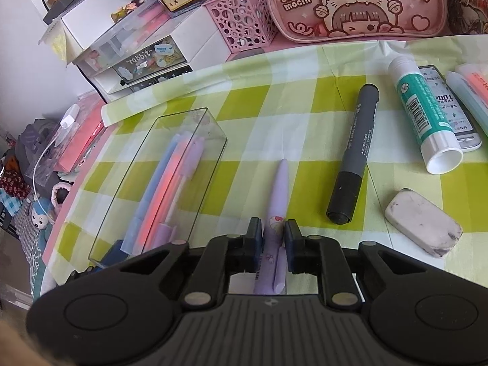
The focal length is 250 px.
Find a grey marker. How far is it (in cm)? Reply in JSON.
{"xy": [342, 203], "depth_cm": 15.3}
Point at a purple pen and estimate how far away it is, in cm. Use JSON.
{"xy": [273, 226], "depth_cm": 13.9}
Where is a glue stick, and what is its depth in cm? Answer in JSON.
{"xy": [441, 152], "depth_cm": 13.2}
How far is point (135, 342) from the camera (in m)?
0.037
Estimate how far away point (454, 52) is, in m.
0.184
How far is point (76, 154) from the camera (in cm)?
51.7
